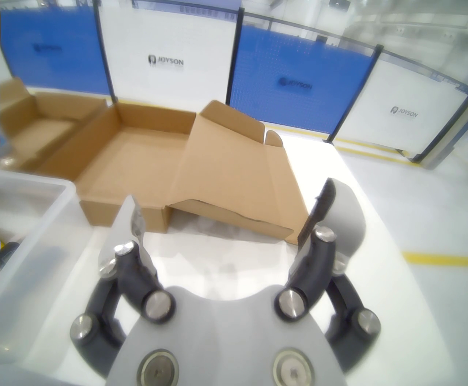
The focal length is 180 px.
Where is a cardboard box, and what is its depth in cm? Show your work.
Location: (210, 164)
Opposite edges: (53, 155), (293, 175)
Span in the image = √((293 − 53)² + (175 − 155)²) = 241 px
Actual span ≈ 49.1 cm
Depth = focal length × actual span / span in the image = 180 × 49.1 / 241 = 36.7 cm
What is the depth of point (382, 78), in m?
1.933
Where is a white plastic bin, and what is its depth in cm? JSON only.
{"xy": [51, 217], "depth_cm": 18.0}
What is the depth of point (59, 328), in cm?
18.4
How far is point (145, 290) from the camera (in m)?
0.063
